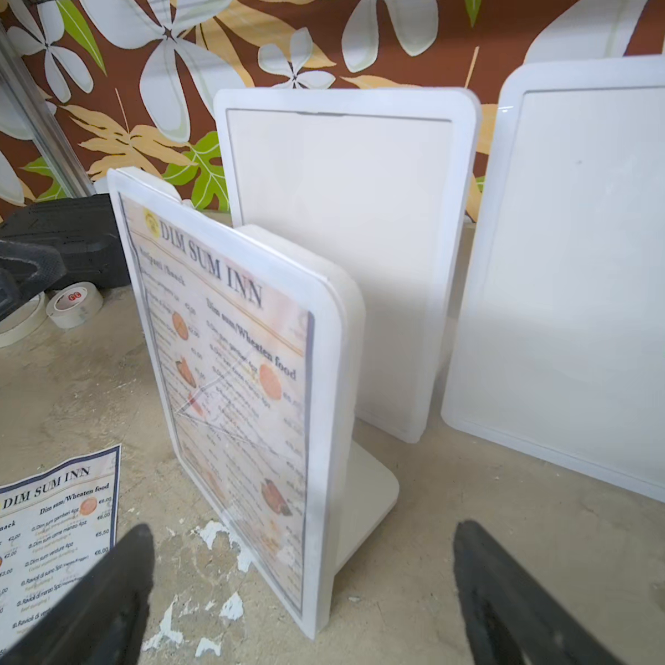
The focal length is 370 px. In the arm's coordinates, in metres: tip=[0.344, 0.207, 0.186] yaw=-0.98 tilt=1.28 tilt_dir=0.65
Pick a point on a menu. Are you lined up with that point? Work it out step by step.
Menu: at (232, 331)
Spot straight below the gripper: (359, 661)
Error right in the image ≈ -0.029 m
Error up in the image ≈ 0.076 m
Image right, in the arm's axes = (cos(yaw), sin(yaw)) = (cos(-0.98), sin(-0.98)) = (0.557, -0.830)
Image up, in the arm's axes = (-sin(yaw), cos(yaw)) = (0.830, 0.557)
Move = error right × image right + error up × image up = -0.029 × (0.557, -0.830) + 0.076 × (0.830, 0.557) = (0.047, 0.066) m
Target = tip + move = (0.344, 0.207) + (0.047, 0.066) = (0.391, 0.273) m
Distance to move = √(0.047² + 0.066²) = 0.081 m
Lined up (within 0.02 m)? 0.081 ≥ 0.02, so no
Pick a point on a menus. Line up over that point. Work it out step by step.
Menus: at (29, 534)
Spot straight below the gripper: (359, 661)
Error right in the image ≈ -0.256 m
Error up in the image ≈ 0.078 m
Image right, in the arm's axes = (cos(yaw), sin(yaw)) = (cos(-0.98), sin(-0.98)) = (0.557, -0.830)
Image up, in the arm's axes = (-sin(yaw), cos(yaw)) = (0.830, 0.557)
Move = error right × image right + error up × image up = -0.256 × (0.557, -0.830) + 0.078 × (0.830, 0.557) = (-0.078, 0.256) m
Target = tip + move = (0.344, 0.207) + (-0.078, 0.256) = (0.266, 0.463) m
Distance to move = √((-0.078)² + 0.256²) = 0.268 m
Already lined up (within 0.02 m)? 0.268 ≥ 0.02, so no
